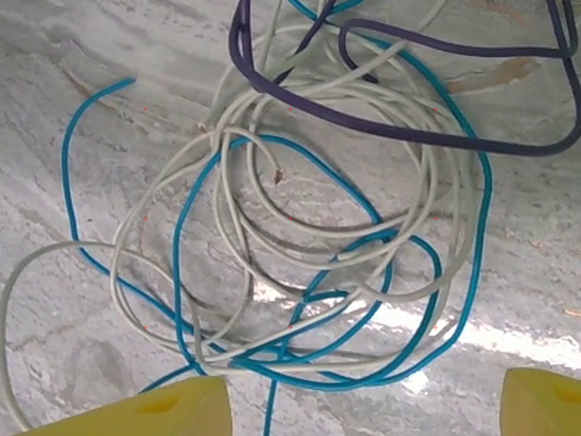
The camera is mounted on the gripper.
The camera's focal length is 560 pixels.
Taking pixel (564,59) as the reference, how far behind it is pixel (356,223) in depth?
Approx. 0.035 m.
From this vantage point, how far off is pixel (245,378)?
Approx. 0.195 m.
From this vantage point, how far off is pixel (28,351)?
Approx. 0.243 m.
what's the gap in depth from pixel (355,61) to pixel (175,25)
Approx. 0.024 m.
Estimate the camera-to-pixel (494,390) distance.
Approx. 0.156 m.
